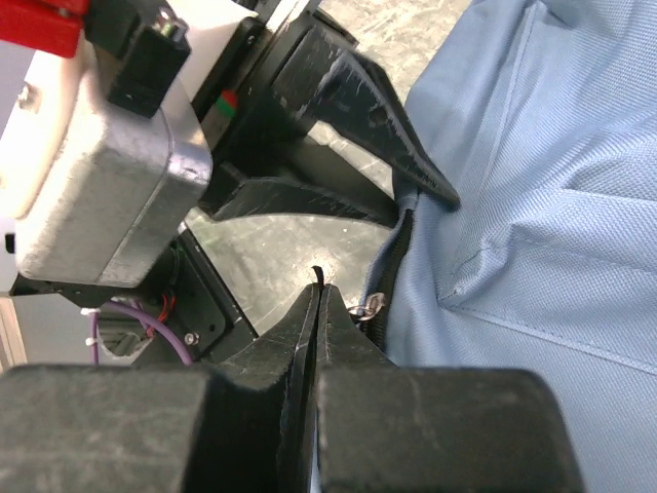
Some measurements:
1. What's the distance to the surface at (407, 108) from the camera position in cm? A rough figure will do. Just the number.
27
2. Tell me the distance from the viewpoint to the metal slider at (371, 305). Measure in cm. A rough figure will do. Just the number.
17
3. Which has the lower depth value, the surface at (450, 473) or the surface at (298, 138)?
surface at (450, 473)
4. Work out how far the surface at (513, 188) is from the camera's viewpoint. Measure in cm. A rough figure will do. Just the number.
18
5. Depth of the surface at (496, 269) from the viewer in cm? A rough figure will do. Just the number.
17
6. Has the surface at (454, 240) got more than 40 centimetres of space between it and the camera? Reply YES or NO.
NO
